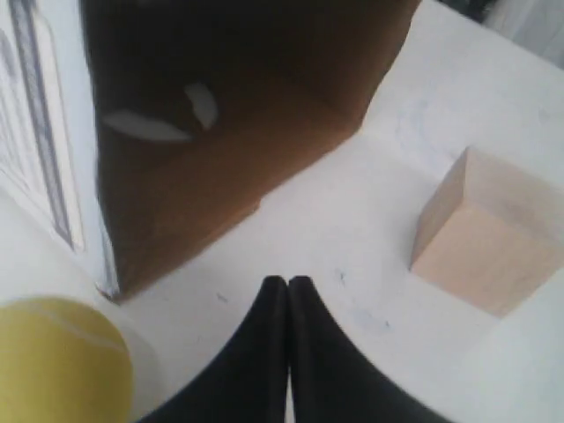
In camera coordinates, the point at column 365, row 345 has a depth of 21.4 centimetres.
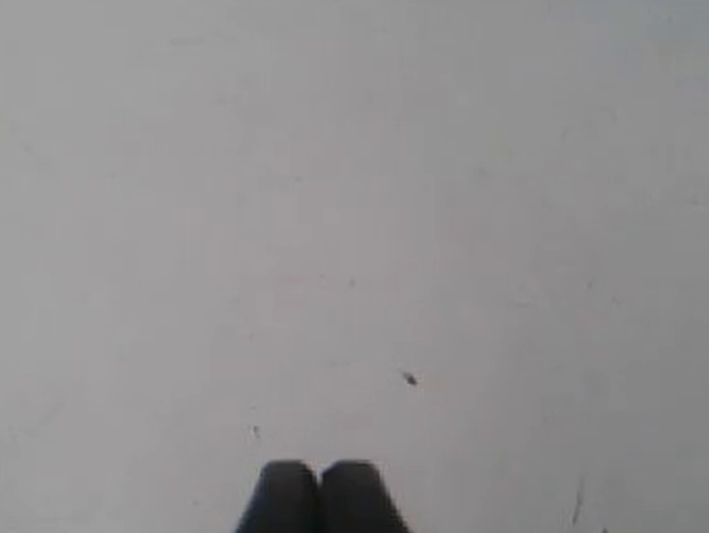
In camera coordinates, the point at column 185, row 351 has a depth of 25.5 centimetres.
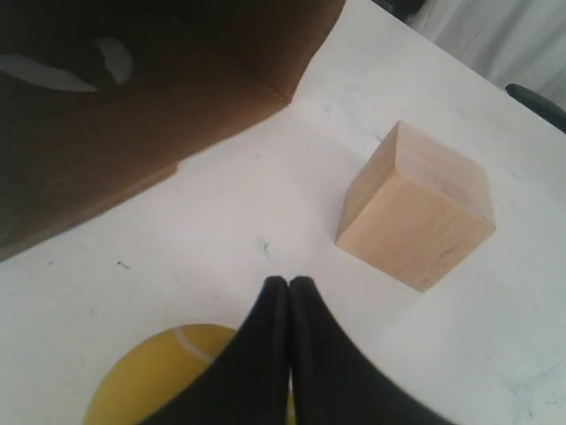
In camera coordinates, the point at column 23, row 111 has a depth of 20.9 centimetres.
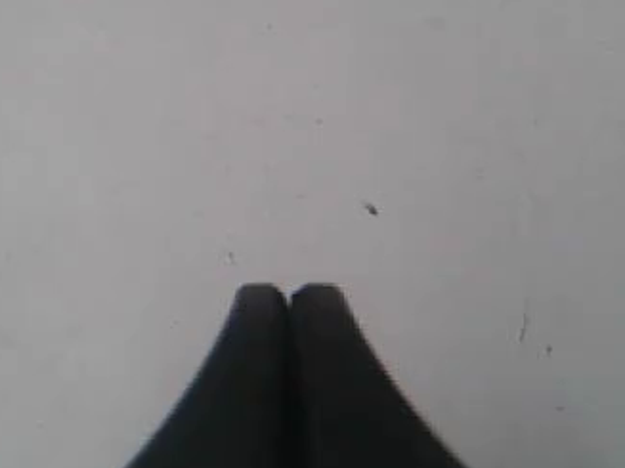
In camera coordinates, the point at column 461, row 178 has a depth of 24.9 centimetres.
